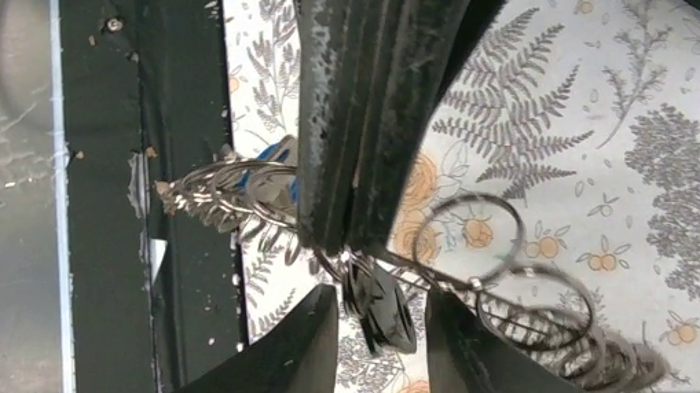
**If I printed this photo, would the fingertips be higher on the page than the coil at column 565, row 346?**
yes

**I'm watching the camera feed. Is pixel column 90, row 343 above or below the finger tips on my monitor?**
below

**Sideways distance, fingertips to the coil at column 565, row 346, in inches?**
4.3 to the right

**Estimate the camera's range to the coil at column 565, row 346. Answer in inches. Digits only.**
14.0

